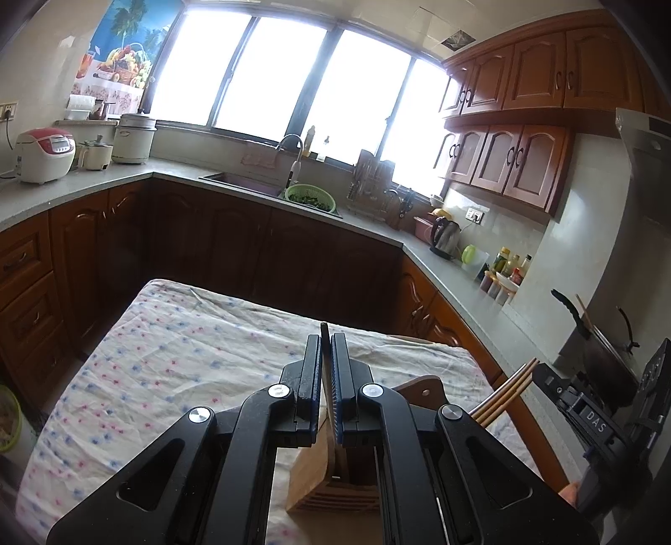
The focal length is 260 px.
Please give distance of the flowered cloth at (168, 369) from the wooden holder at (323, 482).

About 26.5 cm

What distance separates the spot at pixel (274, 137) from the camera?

About 174.8 cm

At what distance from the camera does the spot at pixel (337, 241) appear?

About 132.2 cm

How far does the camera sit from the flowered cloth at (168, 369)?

About 29.4 cm

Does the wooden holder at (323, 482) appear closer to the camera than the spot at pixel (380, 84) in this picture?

Yes

